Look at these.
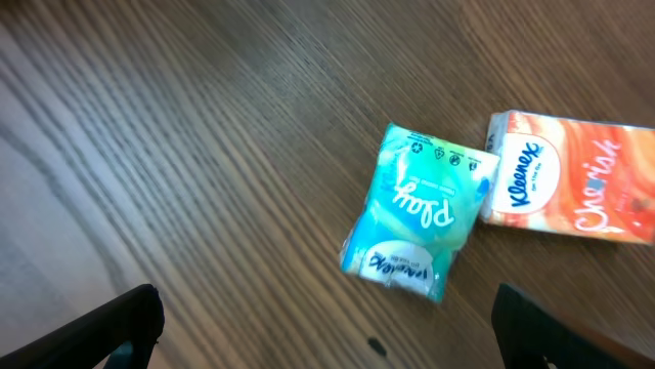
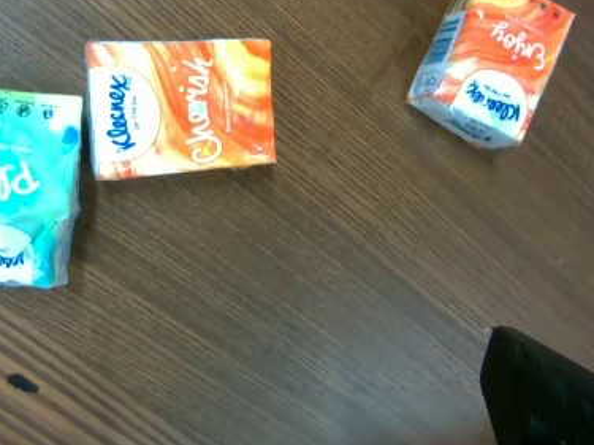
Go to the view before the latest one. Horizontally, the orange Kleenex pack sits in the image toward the right.
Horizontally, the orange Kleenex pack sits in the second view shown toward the left.
